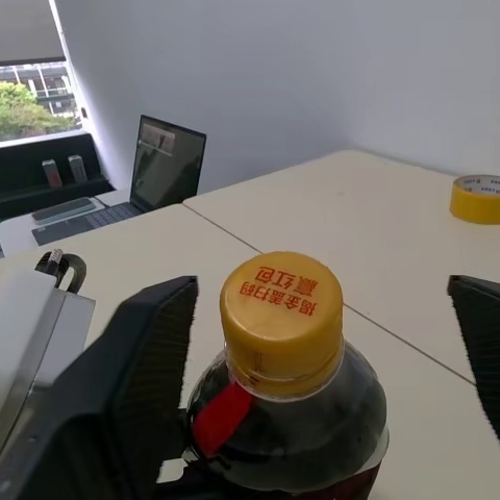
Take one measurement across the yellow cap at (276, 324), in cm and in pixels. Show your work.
Physical span ≈ 2.6 cm
Edge pixels: (223, 326), (341, 323)
Span in the image = √((341 - 223)² + (326 - 323)²) = 118 px
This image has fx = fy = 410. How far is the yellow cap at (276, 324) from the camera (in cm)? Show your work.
Distance from the camera = focal length · physical span / span in the image = 410 · 2.6 / 118 = 9.0 cm
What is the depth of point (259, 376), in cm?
9.2
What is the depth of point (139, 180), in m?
0.941
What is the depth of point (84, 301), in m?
0.114
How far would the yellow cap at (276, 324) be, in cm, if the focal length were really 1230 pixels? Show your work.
Distance from the camera = focal length · physical span / span in the image = 1230 · 2.6 / 118 = 27.1 cm
